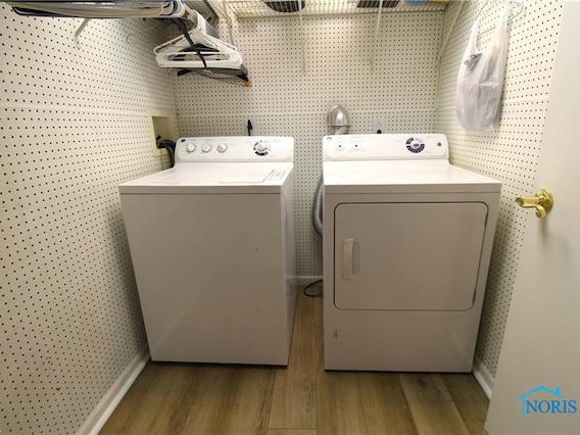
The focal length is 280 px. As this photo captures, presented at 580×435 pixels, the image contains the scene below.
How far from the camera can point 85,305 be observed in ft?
3.86

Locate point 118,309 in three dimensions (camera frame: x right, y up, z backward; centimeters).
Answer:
(-81, -44, -139)

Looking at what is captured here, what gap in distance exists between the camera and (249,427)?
120 centimetres

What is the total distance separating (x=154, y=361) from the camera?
1.57 meters

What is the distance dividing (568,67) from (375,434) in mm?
1391

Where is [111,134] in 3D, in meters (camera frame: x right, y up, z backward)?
(-0.81, 0.38, -1.34)

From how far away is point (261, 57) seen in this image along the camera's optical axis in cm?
190

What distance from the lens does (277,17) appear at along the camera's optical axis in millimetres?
1831

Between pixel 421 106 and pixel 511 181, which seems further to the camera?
pixel 421 106

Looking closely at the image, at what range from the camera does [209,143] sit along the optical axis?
1858 millimetres

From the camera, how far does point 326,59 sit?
6.13 ft

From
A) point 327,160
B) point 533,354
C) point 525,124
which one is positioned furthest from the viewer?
point 327,160

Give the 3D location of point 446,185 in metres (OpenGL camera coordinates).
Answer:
(0.63, 0.13, -1.11)

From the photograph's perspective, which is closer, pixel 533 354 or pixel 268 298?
pixel 533 354

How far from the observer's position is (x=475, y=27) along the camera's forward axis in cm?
126

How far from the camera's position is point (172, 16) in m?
0.96

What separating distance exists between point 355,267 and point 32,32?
1.44 m

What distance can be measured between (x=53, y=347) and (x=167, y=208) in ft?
2.04

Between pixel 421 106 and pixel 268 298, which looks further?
pixel 421 106

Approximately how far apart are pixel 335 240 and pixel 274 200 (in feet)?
1.04

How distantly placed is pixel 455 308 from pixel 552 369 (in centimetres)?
52

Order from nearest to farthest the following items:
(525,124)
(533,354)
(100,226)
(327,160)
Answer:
(533,354) < (525,124) < (100,226) < (327,160)

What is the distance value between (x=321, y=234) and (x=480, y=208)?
1.08 metres
